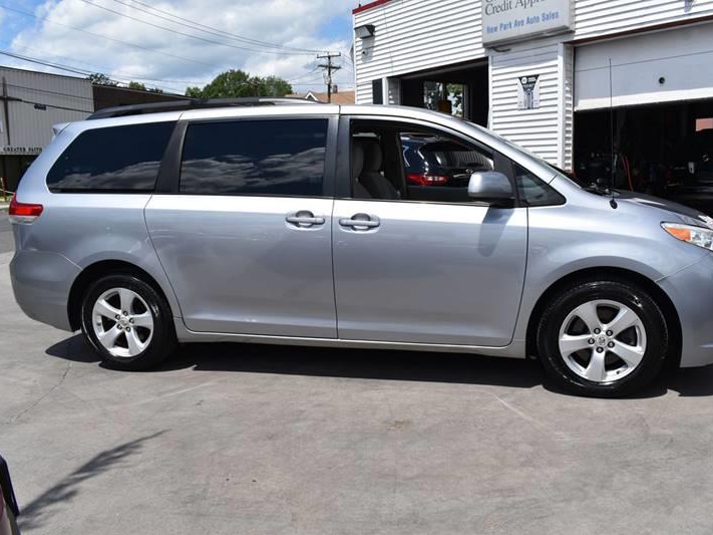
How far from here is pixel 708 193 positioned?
40.1 feet

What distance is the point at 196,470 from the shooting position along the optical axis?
373 cm

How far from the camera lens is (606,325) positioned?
4.45 metres

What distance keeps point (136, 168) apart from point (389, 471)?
119 inches

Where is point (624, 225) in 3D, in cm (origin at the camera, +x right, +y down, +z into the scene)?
(166, -26, 442)

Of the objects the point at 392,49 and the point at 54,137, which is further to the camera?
the point at 392,49

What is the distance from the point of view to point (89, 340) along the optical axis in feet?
17.9

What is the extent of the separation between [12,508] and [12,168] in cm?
4772

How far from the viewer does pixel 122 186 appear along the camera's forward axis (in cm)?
532

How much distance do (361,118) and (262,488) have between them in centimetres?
261

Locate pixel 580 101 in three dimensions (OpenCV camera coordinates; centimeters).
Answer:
(381, -282, 1219)

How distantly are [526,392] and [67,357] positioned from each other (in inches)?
146

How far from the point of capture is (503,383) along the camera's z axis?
4965 millimetres

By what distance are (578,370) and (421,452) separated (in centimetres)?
131

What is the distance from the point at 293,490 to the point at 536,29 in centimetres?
1057

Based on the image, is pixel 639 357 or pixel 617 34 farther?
pixel 617 34

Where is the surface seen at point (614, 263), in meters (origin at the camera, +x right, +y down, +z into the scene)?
(1.58, -0.02, 4.38)

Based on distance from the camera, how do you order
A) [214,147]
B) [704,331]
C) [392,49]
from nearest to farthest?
[704,331]
[214,147]
[392,49]

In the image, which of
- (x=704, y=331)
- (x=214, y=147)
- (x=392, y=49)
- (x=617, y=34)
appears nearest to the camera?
(x=704, y=331)

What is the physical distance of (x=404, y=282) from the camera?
471cm

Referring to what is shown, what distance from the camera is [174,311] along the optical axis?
5246 millimetres

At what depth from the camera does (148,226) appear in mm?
5156

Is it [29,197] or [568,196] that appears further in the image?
[29,197]
